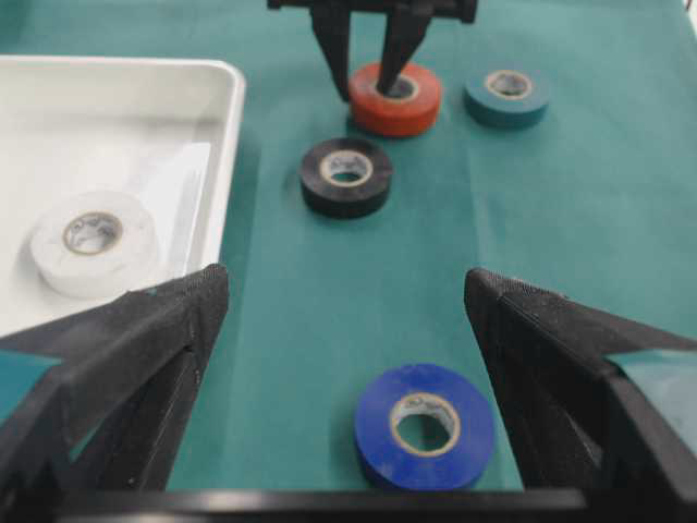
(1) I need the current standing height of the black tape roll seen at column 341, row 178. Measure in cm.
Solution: 1.8 cm.
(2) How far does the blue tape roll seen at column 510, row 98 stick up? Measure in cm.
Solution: 1.7 cm.
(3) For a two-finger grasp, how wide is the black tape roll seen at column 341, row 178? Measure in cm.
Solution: 6.3 cm.
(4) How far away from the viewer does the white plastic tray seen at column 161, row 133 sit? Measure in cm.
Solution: 53.9 cm.
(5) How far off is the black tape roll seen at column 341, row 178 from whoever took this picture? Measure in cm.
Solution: 50.8 cm.
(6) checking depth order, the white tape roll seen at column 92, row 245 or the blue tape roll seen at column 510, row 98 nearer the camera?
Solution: The white tape roll.
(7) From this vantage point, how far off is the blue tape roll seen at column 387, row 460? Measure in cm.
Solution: 35.7 cm.
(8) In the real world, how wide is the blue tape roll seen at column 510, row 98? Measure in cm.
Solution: 6.6 cm.
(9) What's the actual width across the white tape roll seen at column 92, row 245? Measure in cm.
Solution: 7.6 cm.
